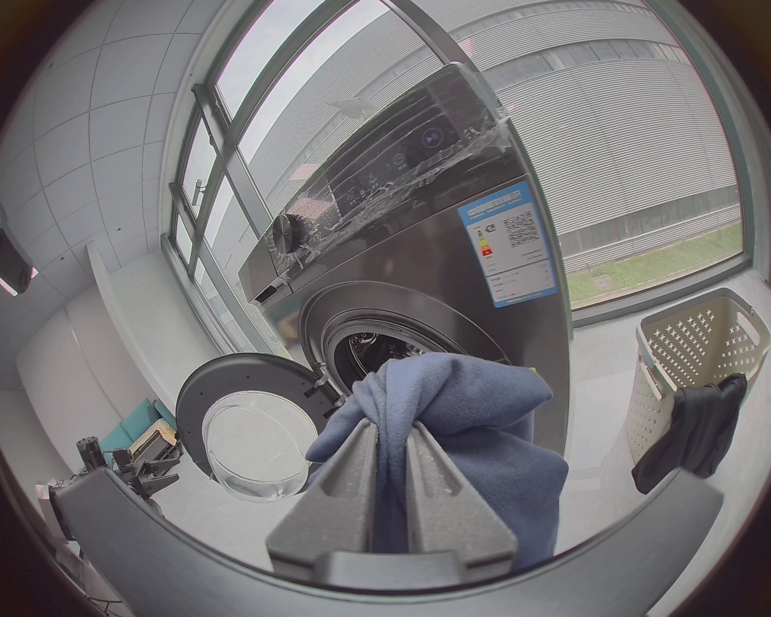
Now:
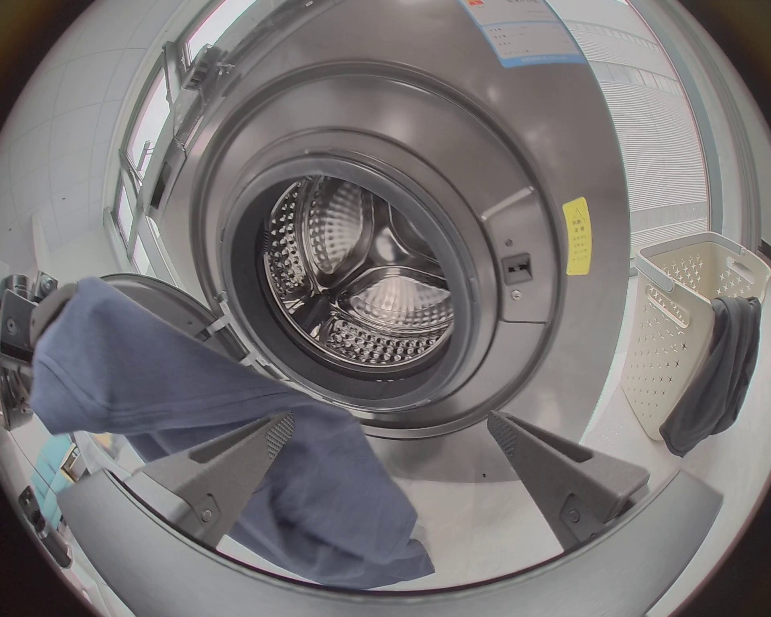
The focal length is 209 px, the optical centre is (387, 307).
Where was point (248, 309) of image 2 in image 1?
[342, 374]
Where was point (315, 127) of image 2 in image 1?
[391, 312]
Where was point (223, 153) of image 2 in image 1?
[325, 300]
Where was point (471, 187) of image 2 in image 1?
[474, 356]
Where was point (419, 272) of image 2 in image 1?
hidden
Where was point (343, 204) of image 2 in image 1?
hidden
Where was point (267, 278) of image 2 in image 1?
[350, 349]
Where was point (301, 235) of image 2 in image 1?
hidden
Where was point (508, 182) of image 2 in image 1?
[492, 357]
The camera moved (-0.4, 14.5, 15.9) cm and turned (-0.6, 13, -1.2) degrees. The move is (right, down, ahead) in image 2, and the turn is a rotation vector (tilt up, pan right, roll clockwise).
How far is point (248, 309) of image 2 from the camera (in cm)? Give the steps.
Same point in image 1: (342, 374)
Lens distortion: too large to triangulate
Estimated depth ≈ 27.5 cm
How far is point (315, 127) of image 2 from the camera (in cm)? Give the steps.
Same point in image 1: (391, 312)
Lens distortion: too large to triangulate
Estimated depth ≈ 12.7 cm
